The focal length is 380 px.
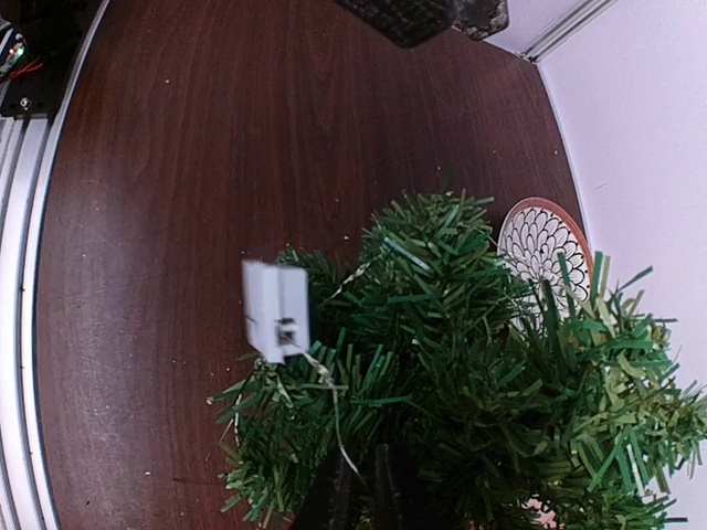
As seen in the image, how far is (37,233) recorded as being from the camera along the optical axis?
0.790 ft

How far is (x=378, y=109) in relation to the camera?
410mm

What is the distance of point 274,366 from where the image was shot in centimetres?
10.5

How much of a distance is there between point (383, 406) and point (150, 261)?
254 mm

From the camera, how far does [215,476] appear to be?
264 mm

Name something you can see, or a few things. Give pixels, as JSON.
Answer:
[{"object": "thin wire", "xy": [336, 410]}, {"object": "small white box", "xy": [276, 309]}]

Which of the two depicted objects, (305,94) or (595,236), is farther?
(595,236)

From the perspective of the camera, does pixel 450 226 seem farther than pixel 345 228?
No

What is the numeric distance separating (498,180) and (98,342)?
1.586ft

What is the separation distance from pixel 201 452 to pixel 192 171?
0.245 metres

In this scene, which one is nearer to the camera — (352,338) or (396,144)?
(352,338)

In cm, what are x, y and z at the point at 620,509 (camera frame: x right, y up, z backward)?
(7.7, -7.3, -7.5)

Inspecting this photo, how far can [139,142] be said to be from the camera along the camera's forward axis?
0.968 feet

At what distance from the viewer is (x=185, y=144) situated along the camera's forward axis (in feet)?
1.028

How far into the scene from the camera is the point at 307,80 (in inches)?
15.00

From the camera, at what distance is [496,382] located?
94 millimetres

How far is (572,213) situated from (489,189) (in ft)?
0.608

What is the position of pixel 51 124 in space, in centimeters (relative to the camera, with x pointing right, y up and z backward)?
(-29.7, 13.4, -25.9)
